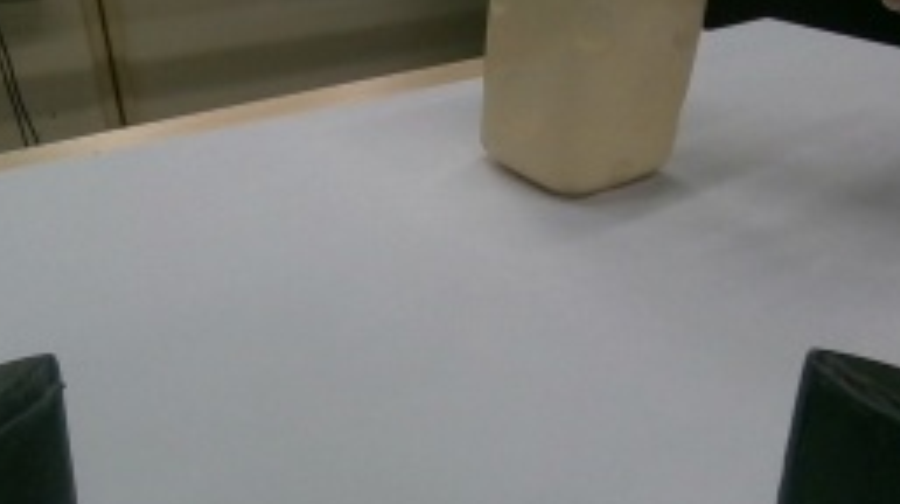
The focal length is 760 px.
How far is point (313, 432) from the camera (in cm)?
24.5
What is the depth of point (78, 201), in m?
0.385
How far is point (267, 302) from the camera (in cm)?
30.7
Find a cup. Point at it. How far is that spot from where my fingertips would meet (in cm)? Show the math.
Where the fingertips would meet: at (416, 383), depth ≈ 11.4 cm
Cup: at (593, 22), depth ≈ 32.5 cm
Forward = object depth - fingertip depth = 32.5 - 11.4 = 21.1 cm
Right of the fingertips ≈ 9.4 cm
Down from the fingertips ≈ -14.1 cm
Straight-line distance = √(forward² + right² + down²) = √(21.1² + 9.4² + (-14.1)²) = 27.1 cm
